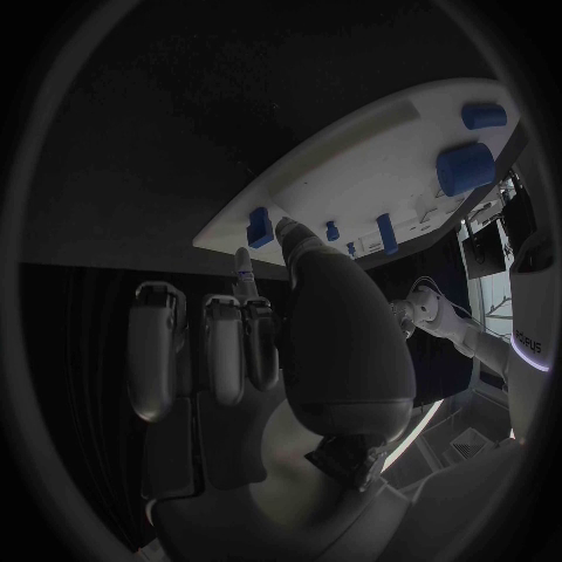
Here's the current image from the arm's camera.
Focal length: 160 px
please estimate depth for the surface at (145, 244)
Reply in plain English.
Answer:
Measured from the camera, the surface at (145, 244) is 0.143 m away.
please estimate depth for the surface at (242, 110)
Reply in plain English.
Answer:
Measured from the camera, the surface at (242, 110) is 0.065 m away.
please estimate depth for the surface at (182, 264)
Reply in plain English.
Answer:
Measured from the camera, the surface at (182, 264) is 0.220 m away.
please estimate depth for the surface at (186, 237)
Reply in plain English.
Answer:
Measured from the camera, the surface at (186, 237) is 0.159 m away.
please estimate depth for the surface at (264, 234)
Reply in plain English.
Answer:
Measured from the camera, the surface at (264, 234) is 0.130 m away.
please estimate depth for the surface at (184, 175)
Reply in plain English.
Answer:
Measured from the camera, the surface at (184, 175) is 0.091 m away.
